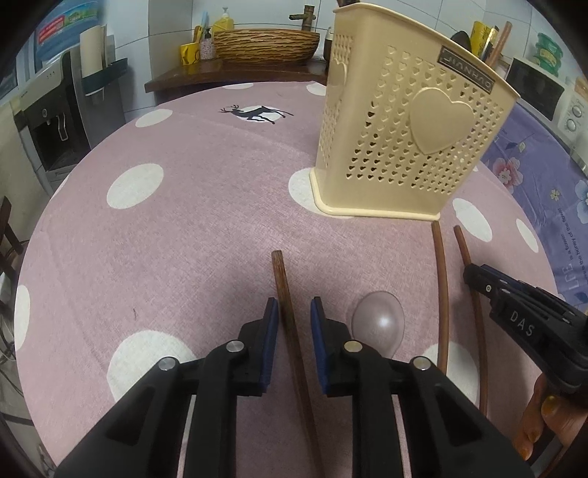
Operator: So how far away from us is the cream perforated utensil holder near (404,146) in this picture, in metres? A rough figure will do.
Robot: 0.13 metres
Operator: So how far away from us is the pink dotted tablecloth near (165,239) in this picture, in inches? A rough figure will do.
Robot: 6 inches
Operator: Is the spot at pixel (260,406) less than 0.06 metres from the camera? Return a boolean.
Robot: false
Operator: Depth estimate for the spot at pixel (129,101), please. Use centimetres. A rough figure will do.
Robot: 56 centimetres
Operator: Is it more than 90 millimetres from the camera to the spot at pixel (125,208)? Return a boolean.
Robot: true
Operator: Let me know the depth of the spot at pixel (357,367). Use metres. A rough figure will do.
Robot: 0.07 metres
